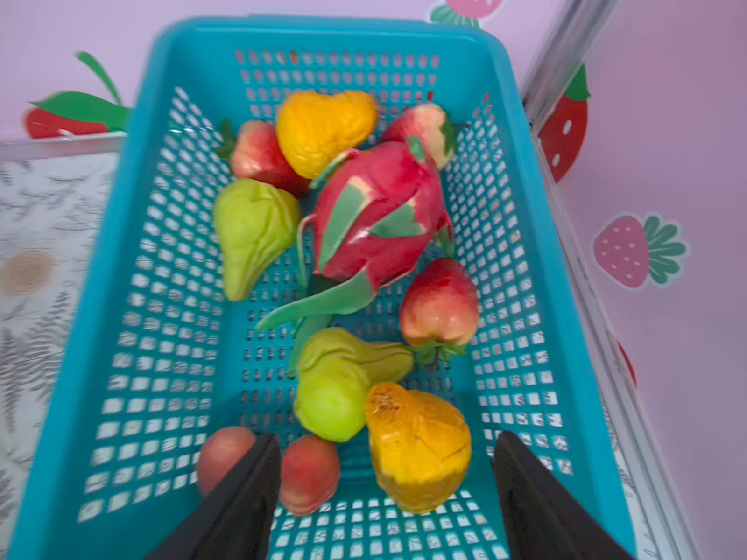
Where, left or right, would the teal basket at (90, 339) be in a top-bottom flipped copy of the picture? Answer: left
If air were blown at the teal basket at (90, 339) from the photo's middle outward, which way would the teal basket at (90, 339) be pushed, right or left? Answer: left
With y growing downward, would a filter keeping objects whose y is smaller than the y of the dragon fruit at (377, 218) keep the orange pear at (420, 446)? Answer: no
